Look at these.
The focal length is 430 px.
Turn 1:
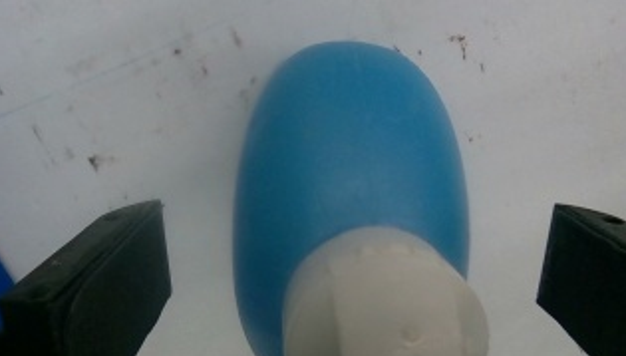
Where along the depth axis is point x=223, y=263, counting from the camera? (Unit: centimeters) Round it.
26 cm
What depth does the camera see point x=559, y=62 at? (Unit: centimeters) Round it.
25 cm
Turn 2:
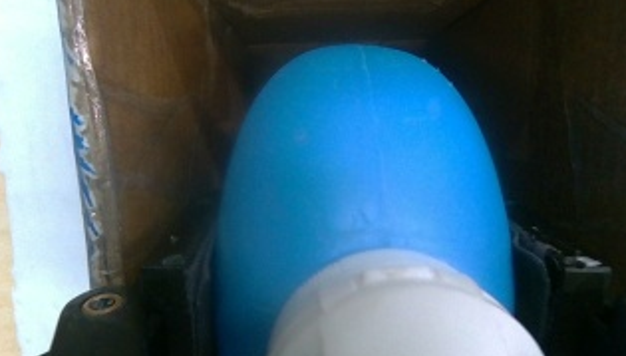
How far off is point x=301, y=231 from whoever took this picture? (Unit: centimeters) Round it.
7 cm
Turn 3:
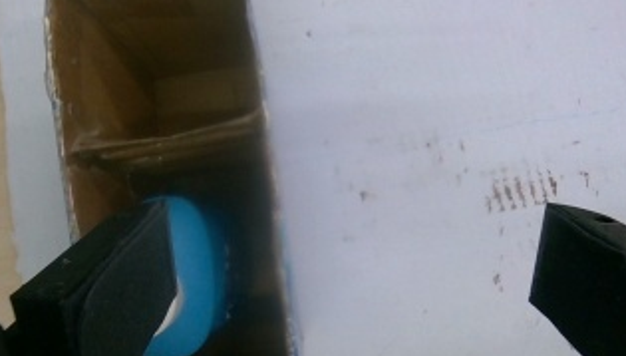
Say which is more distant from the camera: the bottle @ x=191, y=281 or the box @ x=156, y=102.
the box
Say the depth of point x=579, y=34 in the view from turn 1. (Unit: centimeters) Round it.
25 cm
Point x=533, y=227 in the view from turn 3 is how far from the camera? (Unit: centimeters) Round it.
40 cm
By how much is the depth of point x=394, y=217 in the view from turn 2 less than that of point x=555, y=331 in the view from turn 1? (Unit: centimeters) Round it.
23 cm
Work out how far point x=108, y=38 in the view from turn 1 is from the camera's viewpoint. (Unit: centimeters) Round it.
22 cm
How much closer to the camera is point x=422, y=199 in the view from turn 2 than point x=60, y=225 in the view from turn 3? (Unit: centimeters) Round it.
29 cm
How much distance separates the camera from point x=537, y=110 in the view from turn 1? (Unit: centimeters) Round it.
26 cm
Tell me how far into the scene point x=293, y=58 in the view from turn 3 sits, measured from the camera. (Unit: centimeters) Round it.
40 cm
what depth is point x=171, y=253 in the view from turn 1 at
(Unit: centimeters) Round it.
25 cm
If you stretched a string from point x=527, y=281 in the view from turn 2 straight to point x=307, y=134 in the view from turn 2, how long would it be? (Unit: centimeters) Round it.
5 cm
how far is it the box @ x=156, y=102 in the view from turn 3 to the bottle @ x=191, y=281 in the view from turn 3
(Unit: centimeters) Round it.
21 cm
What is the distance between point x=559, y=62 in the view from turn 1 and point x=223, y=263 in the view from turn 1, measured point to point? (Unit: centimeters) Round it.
23 cm
